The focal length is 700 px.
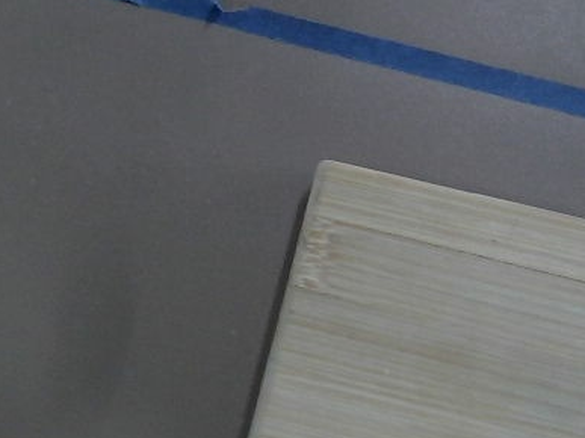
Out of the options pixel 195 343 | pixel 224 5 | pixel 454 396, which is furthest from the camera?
pixel 224 5

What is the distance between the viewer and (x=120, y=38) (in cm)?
24.9

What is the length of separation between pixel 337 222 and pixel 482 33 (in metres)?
0.09

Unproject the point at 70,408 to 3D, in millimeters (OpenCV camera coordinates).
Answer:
(-71, 61, 225)

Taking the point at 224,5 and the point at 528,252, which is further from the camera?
the point at 224,5

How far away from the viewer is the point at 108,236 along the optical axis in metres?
0.24

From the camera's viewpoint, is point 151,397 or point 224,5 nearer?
point 151,397

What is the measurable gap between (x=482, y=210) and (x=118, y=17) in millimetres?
142

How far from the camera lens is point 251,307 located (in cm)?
22.9

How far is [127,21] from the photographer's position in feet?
0.82

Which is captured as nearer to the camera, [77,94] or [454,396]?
[454,396]

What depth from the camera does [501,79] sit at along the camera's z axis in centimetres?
24.2

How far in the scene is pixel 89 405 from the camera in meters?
0.23

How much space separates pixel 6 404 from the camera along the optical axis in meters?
0.23

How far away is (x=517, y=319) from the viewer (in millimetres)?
210

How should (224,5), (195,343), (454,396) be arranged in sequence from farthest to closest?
(224,5), (195,343), (454,396)

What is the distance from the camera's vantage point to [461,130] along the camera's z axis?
0.24 m

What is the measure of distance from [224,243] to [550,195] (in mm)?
111

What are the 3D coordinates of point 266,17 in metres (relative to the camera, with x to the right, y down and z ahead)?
(-0.009, -0.070, 0.249)

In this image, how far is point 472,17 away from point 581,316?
111mm

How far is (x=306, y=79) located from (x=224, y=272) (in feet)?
0.24

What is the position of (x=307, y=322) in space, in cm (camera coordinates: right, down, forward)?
(0.5, 3.2, 21.3)

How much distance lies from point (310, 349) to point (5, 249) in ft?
0.35
